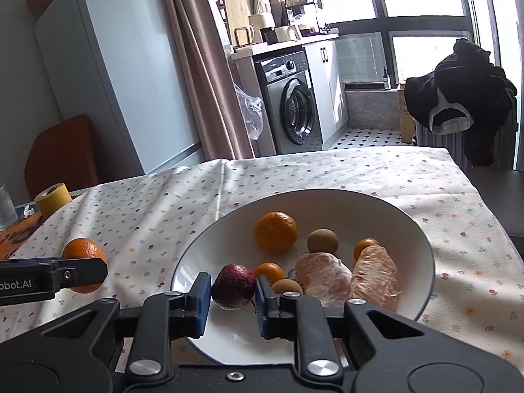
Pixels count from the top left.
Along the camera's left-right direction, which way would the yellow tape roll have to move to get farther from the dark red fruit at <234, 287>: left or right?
Left.

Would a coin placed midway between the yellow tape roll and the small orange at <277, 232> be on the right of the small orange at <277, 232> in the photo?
No.

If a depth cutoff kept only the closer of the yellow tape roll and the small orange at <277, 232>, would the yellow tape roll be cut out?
Yes.

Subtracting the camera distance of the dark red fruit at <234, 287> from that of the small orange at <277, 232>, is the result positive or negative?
Positive.

